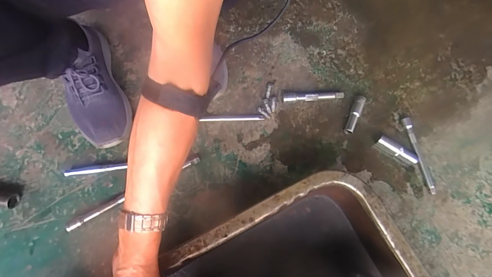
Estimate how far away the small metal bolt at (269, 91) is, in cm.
57.7
